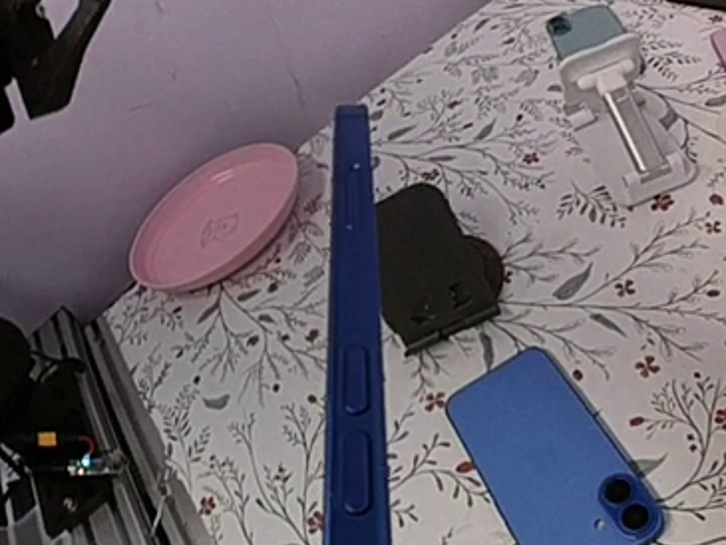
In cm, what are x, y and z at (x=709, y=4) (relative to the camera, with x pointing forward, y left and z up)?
(56.7, -33.7, 26.1)

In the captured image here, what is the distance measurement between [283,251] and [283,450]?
0.211 meters

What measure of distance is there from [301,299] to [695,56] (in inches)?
15.93

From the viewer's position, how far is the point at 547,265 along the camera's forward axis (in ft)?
1.482

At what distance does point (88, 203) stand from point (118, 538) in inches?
15.33

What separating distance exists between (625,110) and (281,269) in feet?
1.028

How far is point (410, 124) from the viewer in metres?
0.656

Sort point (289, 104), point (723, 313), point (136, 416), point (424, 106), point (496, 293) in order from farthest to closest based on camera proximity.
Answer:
1. point (289, 104)
2. point (424, 106)
3. point (136, 416)
4. point (496, 293)
5. point (723, 313)

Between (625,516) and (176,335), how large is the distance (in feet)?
1.379

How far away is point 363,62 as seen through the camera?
2.658 ft

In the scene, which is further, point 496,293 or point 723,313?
point 496,293

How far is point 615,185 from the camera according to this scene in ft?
1.530

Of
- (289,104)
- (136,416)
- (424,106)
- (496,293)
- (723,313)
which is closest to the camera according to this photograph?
(723,313)

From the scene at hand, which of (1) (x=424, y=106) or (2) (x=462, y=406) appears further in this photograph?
(1) (x=424, y=106)

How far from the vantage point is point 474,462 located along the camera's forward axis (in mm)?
368

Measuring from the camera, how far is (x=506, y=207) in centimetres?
51.1

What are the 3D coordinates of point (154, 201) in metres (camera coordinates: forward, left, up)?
(0.742, 0.237, 0.080)

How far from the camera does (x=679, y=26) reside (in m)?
0.571

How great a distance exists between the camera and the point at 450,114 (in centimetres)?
63.5

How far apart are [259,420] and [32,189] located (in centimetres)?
38.8

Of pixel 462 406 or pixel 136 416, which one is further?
pixel 136 416

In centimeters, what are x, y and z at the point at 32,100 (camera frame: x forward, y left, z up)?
(26.4, 14.3, 7.5)

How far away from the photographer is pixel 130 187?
72.2 centimetres
